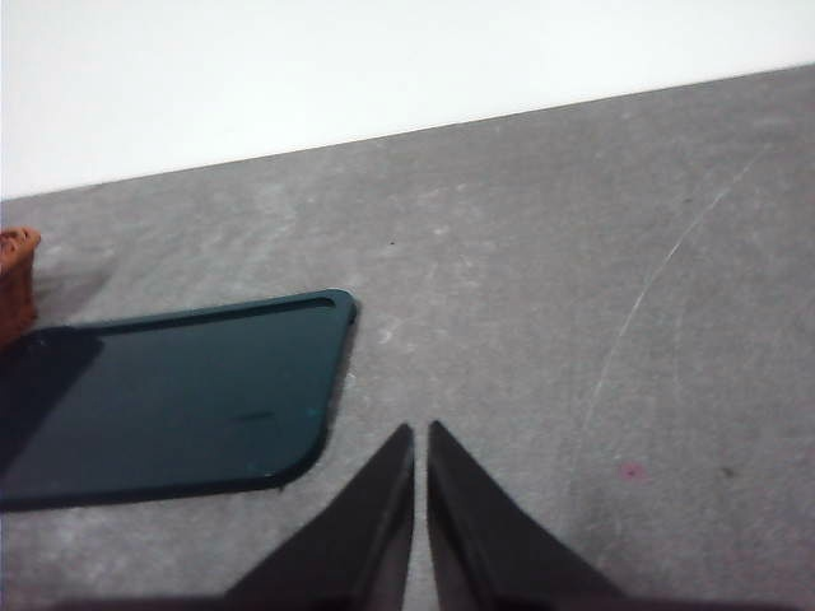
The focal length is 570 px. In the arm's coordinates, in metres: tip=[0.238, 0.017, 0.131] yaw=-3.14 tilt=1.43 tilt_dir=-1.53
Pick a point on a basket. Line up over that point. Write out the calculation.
Basket: at (18, 241)
Going straight down, the gripper lands: below the picture
Gap right in the picture ≈ -0.319 m
Gap up in the picture ≈ 0.315 m
Picture right, in the arm's axes = (cos(yaw), sin(yaw)) = (cos(-3.14), sin(-3.14)) = (-1.000, -0.002)
Picture up, in the arm's axes = (-sin(yaw), cos(yaw)) = (0.002, -1.000)
Move = gap right × picture right + gap up × picture up = -0.319 × (-1.000, -0.002) + 0.315 × (0.002, -1.000) = (0.320, -0.314) m
Goal = tip + move = (0.238, 0.017) + (0.320, -0.314) = (0.558, -0.297) m
Distance to move = √(0.320² + (-0.314)²) = 0.448 m
Lined up already (within 0.02 m)? 0.448 ≥ 0.02, so no
